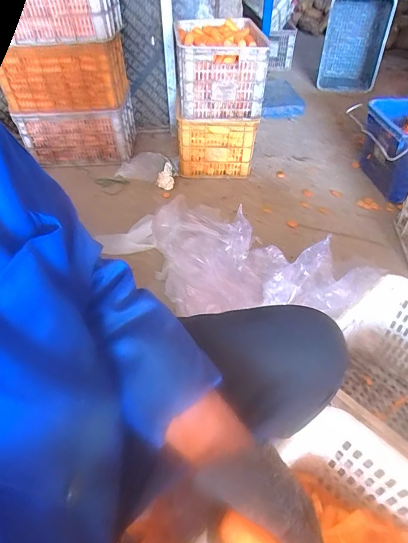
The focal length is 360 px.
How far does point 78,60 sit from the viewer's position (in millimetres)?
1535

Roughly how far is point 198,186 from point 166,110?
664 millimetres

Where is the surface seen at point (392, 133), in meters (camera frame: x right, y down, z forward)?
(0.769, -0.564, 1.456)

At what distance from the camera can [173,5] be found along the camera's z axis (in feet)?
6.11

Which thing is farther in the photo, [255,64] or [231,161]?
[231,161]

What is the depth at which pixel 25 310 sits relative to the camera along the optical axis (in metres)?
0.24

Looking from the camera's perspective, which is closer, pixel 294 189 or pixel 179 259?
pixel 179 259

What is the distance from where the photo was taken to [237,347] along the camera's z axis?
0.47 m

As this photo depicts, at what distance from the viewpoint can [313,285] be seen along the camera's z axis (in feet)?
2.99

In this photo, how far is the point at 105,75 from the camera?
1590mm

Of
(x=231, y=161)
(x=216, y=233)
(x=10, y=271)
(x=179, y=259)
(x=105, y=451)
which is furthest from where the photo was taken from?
(x=231, y=161)

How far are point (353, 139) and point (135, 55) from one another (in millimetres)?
1275

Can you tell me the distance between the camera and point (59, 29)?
148.8cm

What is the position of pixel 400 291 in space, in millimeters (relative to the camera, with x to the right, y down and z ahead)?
(440, 45, 798)

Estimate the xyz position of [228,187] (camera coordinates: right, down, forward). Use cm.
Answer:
(11.4, -39.1, 165.0)

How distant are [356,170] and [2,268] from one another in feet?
5.80

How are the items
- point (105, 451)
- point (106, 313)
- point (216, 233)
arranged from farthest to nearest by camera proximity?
point (216, 233) > point (106, 313) > point (105, 451)

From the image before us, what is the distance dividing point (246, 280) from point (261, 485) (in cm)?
75.6

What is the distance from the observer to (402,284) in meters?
0.79

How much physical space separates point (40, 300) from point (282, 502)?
240 mm

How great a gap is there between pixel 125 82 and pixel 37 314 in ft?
6.05

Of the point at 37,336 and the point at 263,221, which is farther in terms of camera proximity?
the point at 263,221

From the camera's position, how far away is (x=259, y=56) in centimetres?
143.7
